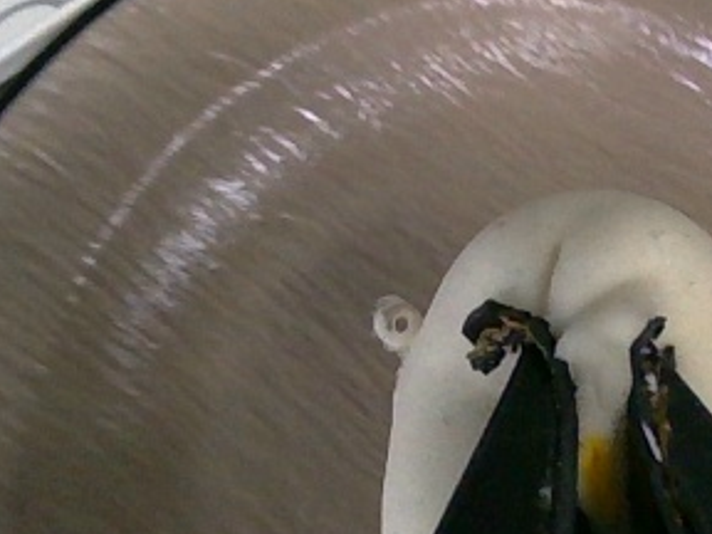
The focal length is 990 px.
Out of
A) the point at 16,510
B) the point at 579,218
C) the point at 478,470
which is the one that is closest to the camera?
the point at 478,470

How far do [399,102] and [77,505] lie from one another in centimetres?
9.4

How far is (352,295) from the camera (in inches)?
7.55

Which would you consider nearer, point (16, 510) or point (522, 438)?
point (522, 438)

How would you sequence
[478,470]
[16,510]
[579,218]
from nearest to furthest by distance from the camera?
[478,470], [579,218], [16,510]

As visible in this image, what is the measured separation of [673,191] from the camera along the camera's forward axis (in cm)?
17.9

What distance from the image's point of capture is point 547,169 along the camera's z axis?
0.617ft

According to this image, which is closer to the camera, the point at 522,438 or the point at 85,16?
the point at 522,438

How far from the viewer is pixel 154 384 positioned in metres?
0.192

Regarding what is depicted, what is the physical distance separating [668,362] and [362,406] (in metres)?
0.101

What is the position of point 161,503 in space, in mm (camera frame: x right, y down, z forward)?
(-34, 41, 186)

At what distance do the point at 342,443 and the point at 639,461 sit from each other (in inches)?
4.15

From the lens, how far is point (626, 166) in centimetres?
18.3

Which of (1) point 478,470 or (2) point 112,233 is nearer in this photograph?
(1) point 478,470

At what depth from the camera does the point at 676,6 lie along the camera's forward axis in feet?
0.583

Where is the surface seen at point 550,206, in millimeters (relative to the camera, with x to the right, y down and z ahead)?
(21, -7, 105)

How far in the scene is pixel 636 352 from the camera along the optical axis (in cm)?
9.0

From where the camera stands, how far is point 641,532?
85 mm

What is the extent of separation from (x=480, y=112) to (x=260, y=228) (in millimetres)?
49

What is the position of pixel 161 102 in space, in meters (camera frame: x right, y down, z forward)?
(-0.037, -0.032, 0.195)

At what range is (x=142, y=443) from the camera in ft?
0.621

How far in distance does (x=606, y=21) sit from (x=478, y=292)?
9.9cm
